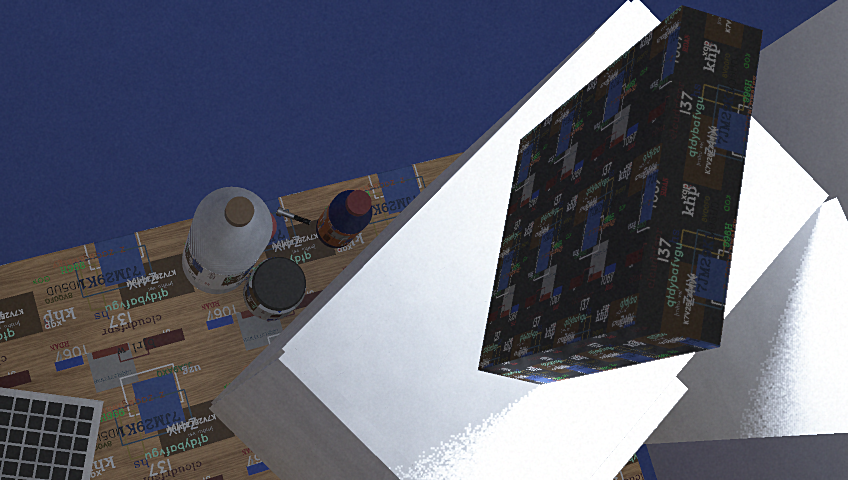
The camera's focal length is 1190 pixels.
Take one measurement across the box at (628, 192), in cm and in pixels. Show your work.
True size ≈ 22.9 cm
Endpoints: (596, 372), (659, 23)
Size in pixels = √((659 − 596)² + (372 − 23)²) = 355 px
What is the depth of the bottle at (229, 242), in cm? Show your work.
True size ≈ 8.1 cm
Endpoints: (192, 224), (258, 257)
Size in pixels = √((258 − 192)² + (257 − 224)²) = 74 px
Distance = focal length × true size / size in pixels = 1190 × 8.1 / 74 = 130.3 cm
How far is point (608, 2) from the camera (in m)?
2.464
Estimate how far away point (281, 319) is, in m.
1.557
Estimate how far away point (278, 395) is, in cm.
99.6
